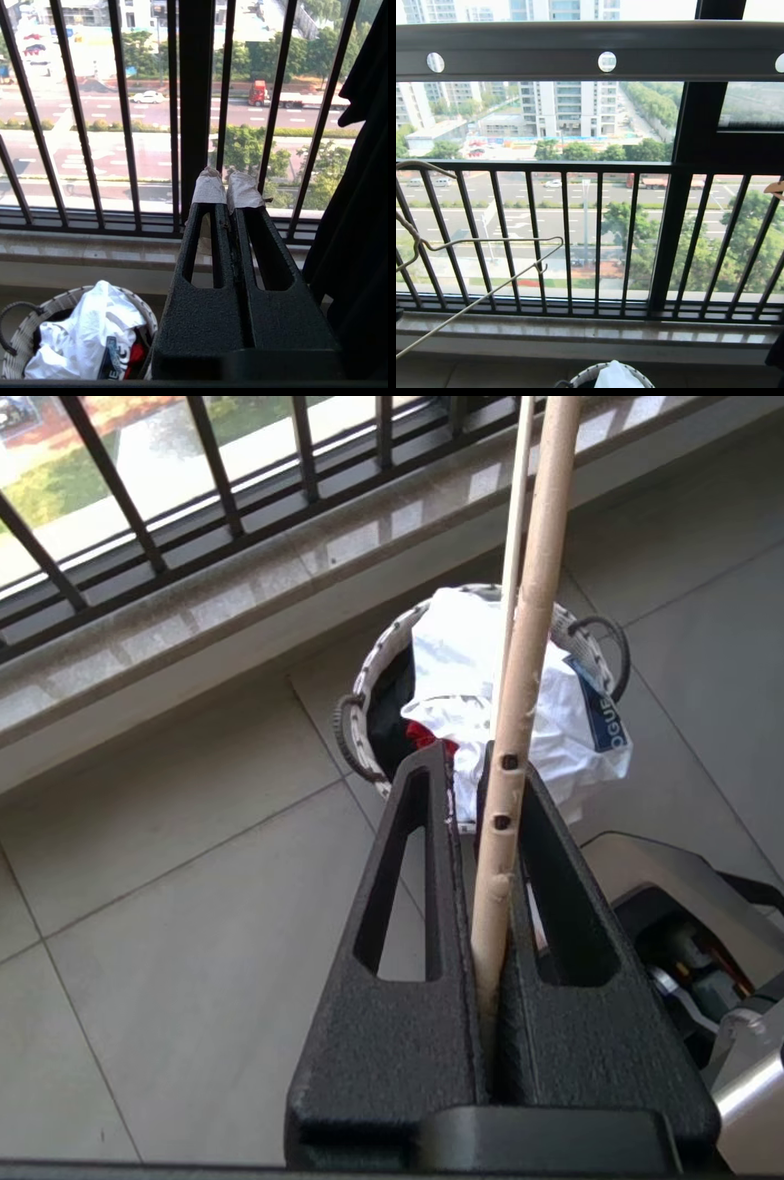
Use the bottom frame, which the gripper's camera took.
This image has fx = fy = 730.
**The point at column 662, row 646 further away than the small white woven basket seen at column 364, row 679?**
Yep.

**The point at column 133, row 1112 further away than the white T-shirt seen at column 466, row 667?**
Yep.

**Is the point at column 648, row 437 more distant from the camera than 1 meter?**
Yep.

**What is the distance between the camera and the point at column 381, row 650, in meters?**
1.050 meters.

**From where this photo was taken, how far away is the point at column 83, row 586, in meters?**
1.056 meters.

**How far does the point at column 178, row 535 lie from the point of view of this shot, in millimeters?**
1074 millimeters.

